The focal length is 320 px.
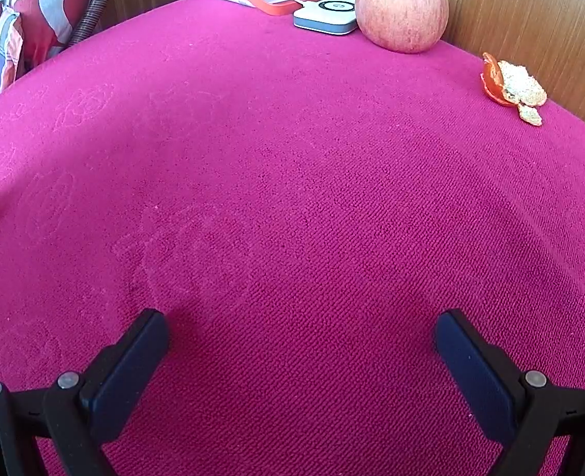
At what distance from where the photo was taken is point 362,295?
0.119 meters

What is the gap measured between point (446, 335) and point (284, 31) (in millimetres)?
284

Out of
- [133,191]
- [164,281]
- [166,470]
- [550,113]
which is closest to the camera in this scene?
[166,470]

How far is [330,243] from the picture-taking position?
0.433 ft

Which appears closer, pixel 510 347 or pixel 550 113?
pixel 510 347

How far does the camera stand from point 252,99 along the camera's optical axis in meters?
0.191

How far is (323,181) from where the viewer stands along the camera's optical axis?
0.151 meters

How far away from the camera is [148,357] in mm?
91

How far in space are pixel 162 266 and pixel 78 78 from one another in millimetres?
249

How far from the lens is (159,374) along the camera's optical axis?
10.4 cm

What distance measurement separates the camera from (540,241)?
124 millimetres

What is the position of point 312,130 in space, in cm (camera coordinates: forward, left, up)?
(17.1, -1.1, 6.0)

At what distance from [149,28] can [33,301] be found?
1.068 feet

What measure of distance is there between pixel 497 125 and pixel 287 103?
0.467 feet

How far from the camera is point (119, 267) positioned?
0.128 meters

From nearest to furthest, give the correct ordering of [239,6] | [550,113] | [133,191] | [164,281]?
[164,281] < [133,191] < [550,113] < [239,6]

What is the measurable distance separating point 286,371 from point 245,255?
0.050m

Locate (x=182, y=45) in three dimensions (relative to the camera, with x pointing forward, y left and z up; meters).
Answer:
(0.250, 0.107, 0.181)

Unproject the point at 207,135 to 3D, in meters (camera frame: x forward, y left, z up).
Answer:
(0.172, 0.049, 0.058)

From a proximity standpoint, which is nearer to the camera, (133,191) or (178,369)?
(178,369)

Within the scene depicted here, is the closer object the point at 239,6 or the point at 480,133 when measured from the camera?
the point at 480,133

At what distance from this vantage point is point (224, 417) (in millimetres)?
96

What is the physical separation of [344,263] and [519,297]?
81 millimetres
